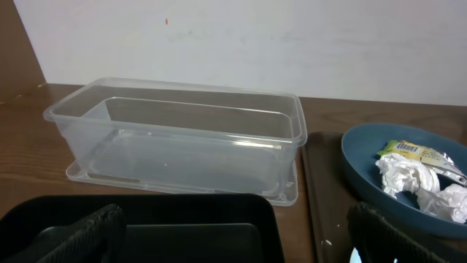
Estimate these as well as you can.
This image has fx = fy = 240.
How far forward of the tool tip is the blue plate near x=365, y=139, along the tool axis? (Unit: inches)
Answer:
11 inches along the approach axis.
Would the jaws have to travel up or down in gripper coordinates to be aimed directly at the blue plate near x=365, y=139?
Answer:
It's down.
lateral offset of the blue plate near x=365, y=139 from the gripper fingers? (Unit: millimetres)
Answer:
My estimate is 212 millimetres to the right.
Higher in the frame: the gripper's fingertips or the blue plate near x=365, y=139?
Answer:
In the frame, the blue plate near x=365, y=139 appears higher than the gripper's fingertips.
